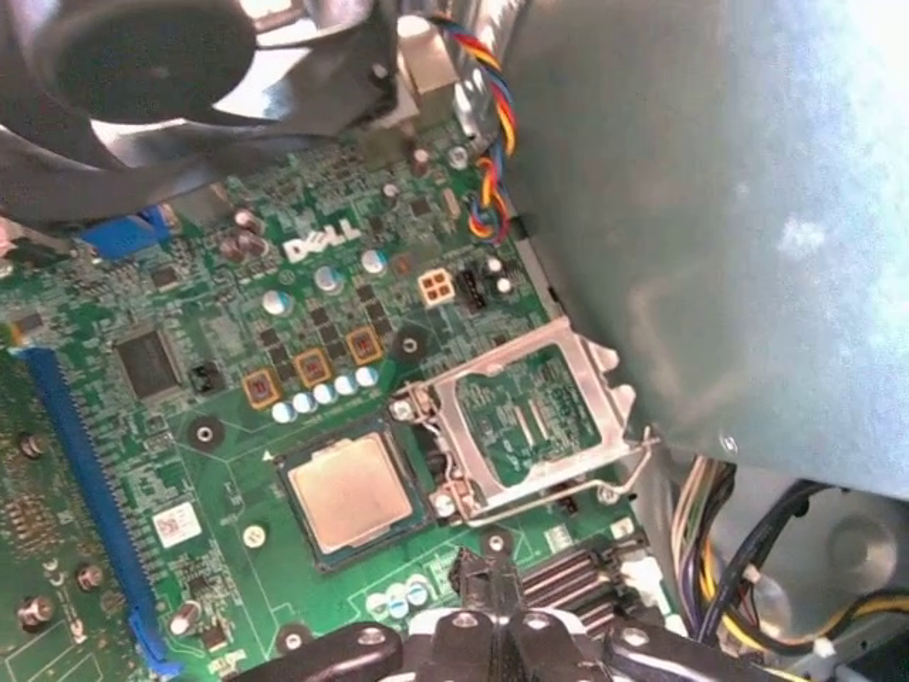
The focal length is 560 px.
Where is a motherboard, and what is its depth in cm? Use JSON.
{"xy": [304, 397], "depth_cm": 18.6}
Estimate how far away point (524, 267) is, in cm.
20.7
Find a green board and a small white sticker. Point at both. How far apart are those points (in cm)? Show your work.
Green board: at (203, 496), depth: about 18.9 cm
Small white sticker: at (175, 524), depth: about 18.7 cm
Gap across the image: about 1.3 cm
Depth gap = 18.9 - 18.7 = 0.2 cm
Distance = sqrt(gap across the image^2 + depth gap^2) = sqrt(1.3^2 + 0.2^2) = 1.3 cm
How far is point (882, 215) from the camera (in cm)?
7.6
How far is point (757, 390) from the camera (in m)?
0.12
